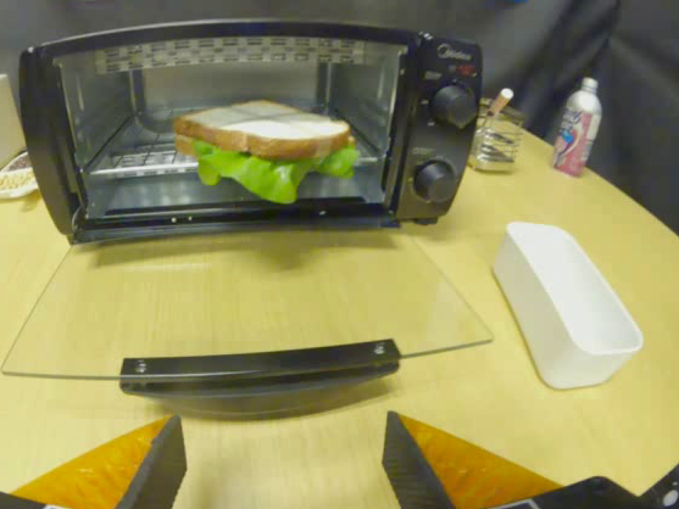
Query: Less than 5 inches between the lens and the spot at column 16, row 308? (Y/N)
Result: N.
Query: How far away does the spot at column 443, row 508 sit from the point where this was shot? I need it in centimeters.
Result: 7.9 centimeters.
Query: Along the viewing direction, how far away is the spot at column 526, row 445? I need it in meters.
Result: Its depth is about 0.185 meters.
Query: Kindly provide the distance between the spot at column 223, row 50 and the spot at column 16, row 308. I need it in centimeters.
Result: It comes to 26.7 centimeters.
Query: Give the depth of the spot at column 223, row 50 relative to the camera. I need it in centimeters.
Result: Approximately 24.2 centimeters.
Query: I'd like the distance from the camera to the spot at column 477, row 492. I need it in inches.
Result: Around 3.3 inches.
